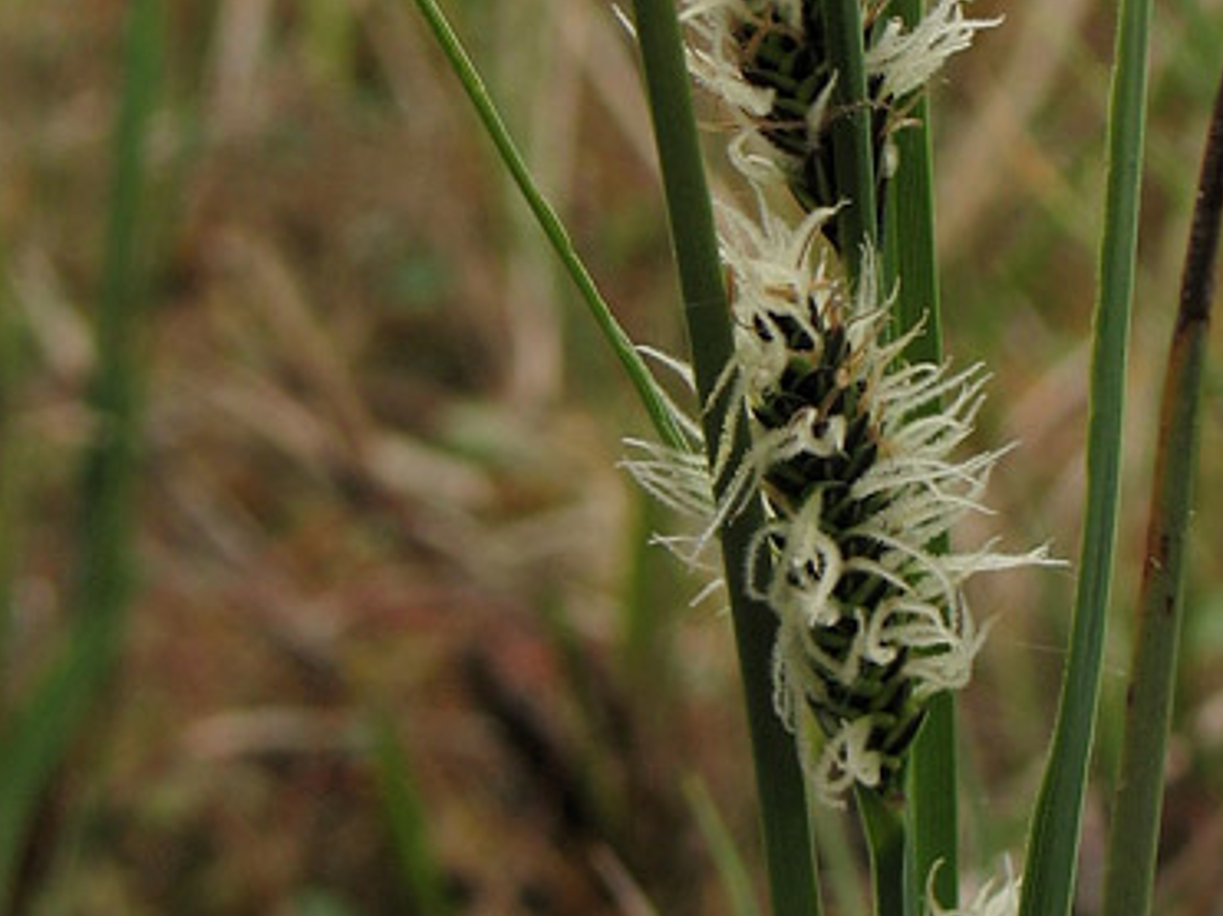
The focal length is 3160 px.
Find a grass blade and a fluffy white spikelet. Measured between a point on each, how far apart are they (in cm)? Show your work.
Grass blade: at (697, 275), depth ≈ 8.7 cm
Fluffy white spikelet: at (842, 505), depth ≈ 9.0 cm
Gap across the image ≈ 0.8 cm
Depth gap = 9.0 - 8.7 = 0.3 cm
Straight-line distance = sqrt(gap across the image^2 + depth gap^2) = sqrt(0.8^2 + 0.3^2) = 0.9 cm
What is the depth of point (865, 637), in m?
0.089
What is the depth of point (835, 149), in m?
0.091
